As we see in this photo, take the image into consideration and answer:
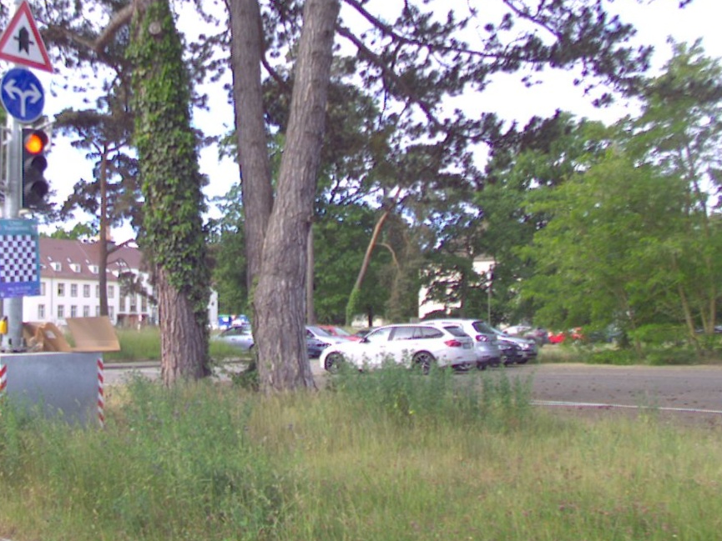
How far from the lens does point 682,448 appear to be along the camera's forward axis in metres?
7.87

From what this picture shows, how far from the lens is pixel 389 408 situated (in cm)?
880

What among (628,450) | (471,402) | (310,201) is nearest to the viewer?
(628,450)

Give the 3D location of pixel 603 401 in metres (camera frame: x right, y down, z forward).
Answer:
(3.66, 2.00, 14.01)

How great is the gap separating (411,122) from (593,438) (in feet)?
26.7

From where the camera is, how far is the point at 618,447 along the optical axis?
7918mm

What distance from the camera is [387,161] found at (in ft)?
53.2

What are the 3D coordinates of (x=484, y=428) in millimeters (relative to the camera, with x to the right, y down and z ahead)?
(1182, 1531, 8722)

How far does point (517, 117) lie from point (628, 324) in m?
18.0

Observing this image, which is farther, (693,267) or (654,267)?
(654,267)

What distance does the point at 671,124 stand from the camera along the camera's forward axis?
99.0 ft

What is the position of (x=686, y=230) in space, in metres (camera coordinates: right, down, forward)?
(10.71, -1.27, 31.33)

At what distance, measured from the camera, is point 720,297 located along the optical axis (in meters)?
28.4

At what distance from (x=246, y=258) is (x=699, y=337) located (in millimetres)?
20217

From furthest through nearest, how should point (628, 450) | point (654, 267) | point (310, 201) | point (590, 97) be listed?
1. point (654, 267)
2. point (590, 97)
3. point (310, 201)
4. point (628, 450)

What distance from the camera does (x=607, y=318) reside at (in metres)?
31.7

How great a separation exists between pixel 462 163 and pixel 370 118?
212cm

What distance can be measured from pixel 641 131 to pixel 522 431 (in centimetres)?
2681

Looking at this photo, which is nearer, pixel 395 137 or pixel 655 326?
pixel 395 137

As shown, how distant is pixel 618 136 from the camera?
3082cm

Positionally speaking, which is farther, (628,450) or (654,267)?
(654,267)

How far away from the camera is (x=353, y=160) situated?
15634mm

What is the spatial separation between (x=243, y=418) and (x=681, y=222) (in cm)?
2748
